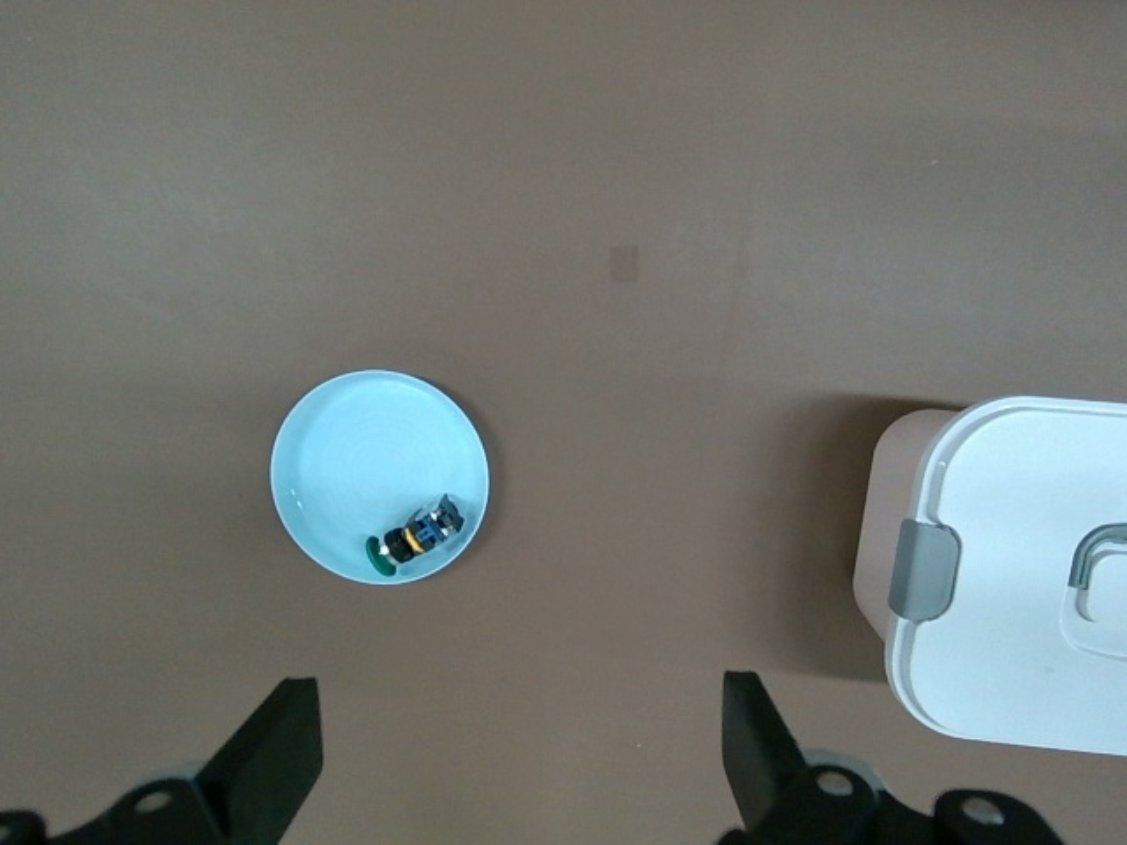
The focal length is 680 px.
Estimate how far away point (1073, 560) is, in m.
0.429
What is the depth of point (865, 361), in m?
0.572
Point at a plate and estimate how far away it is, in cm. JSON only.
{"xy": [374, 444], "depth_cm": 58.4}
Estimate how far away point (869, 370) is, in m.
0.573
